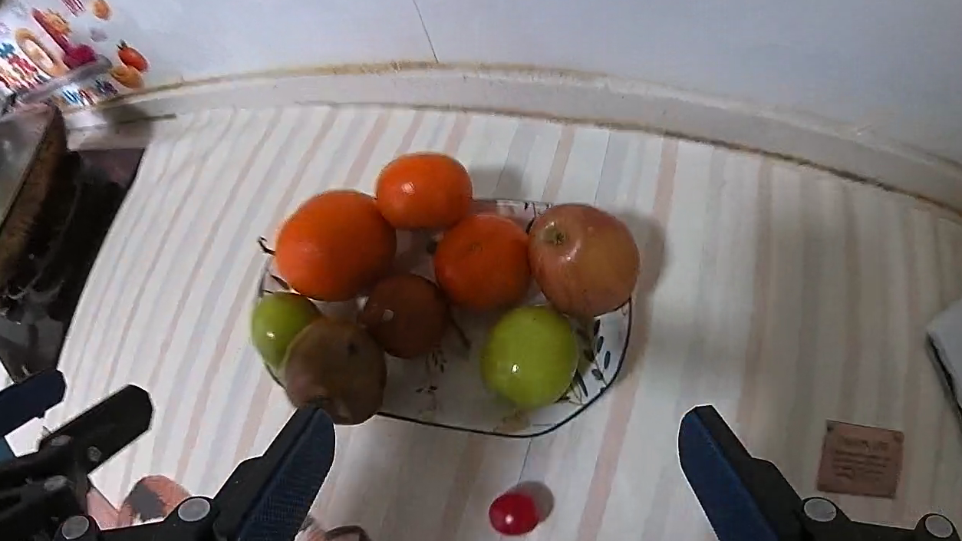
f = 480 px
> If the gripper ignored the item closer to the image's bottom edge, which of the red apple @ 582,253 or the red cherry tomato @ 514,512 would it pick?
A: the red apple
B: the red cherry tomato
A
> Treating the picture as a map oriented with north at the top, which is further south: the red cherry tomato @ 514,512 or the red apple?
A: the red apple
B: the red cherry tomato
B
